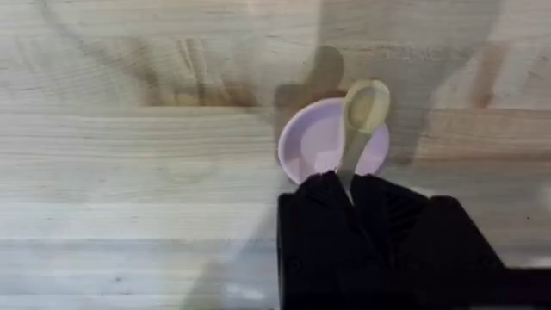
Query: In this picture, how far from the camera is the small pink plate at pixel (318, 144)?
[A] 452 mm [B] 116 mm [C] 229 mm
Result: C
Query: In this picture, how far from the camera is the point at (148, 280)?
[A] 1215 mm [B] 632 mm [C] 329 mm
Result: C
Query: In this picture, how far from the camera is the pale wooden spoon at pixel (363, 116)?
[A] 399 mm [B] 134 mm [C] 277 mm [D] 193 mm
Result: D
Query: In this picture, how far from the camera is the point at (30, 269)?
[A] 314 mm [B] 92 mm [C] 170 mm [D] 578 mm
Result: A
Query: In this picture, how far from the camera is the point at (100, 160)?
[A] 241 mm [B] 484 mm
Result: A
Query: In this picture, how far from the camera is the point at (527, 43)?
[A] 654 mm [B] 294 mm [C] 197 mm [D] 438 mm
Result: C
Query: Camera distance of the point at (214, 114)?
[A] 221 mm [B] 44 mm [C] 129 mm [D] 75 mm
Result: A
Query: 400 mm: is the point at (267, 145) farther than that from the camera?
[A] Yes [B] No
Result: B
